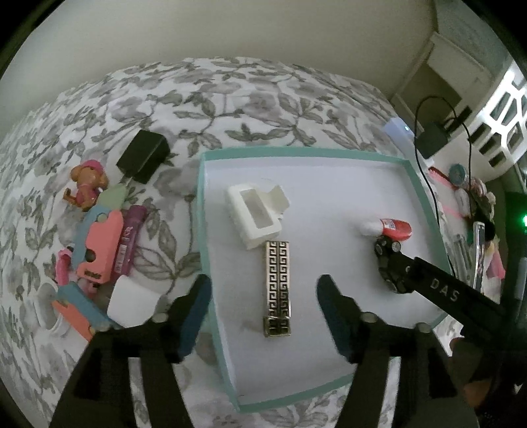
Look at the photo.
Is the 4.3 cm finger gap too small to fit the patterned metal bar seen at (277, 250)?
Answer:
nope
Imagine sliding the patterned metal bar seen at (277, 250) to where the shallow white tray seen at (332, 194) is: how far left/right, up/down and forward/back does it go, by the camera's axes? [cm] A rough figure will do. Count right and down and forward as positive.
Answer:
[+6, -5, +5]
